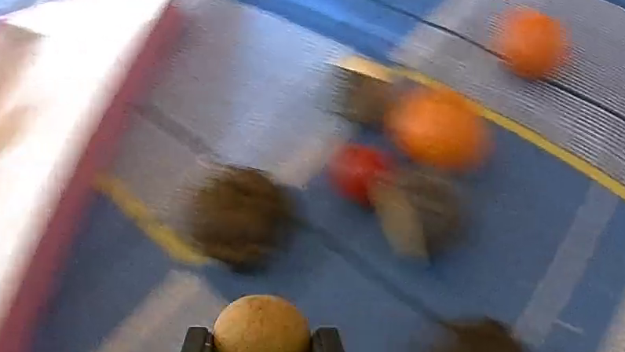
**Suppose the picture is drawn on a screen starting at its top row. Which shows up first, the small round yellow fruit near (260,331) or the dark wrinkled fruit near (242,214)?**
The dark wrinkled fruit

**The dark wrinkled fruit near (242,214) is smaller than the small round yellow fruit near (260,331) in real life: true or false?**
False

**Suppose the length of the dark wrinkled fruit near (242,214) minus the length of the small round yellow fruit near (260,331) came out below zero. Must something have gone wrong?**
Yes

